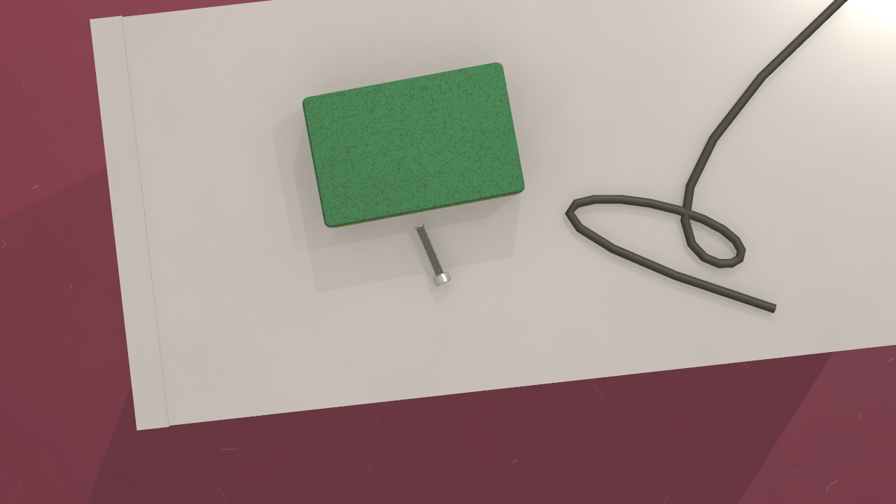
The 3D distance between the bolt at column 432, row 257 and the surface at column 536, row 51 comes to 0.108 m.
The estimated depth of the sponge at column 413, row 145 from the camera is 0.599 m.
The camera sees the bolt at column 432, row 257 at a depth of 0.618 m.
The z-distance from the camera to the surface at column 77, row 269 is 1.044 m.
The straight-line distance between the surface at column 403, row 127 and the sponge at column 413, row 145 is 0.009 m.
The distance from the camera to the surface at column 403, row 127 is 0.599 m.
The z-distance from the camera to the surface at column 495, row 233 is 0.624 m.
The surface at column 541, row 211 lies at roughly 0.623 m from the camera.
